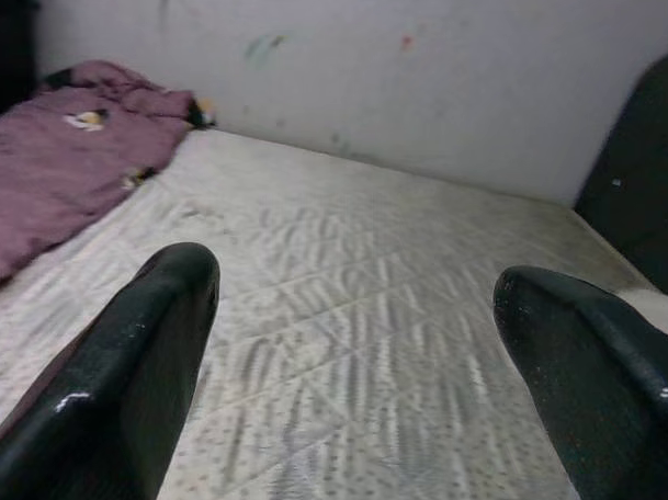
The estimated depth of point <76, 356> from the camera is 6 cm.
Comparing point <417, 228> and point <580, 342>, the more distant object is point <417, 228>.
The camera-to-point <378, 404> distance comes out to 60 cm.
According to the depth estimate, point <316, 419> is 55 cm from the camera.
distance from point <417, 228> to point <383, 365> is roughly 51 cm
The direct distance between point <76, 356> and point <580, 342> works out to 8 cm.
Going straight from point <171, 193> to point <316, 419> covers 64 cm.
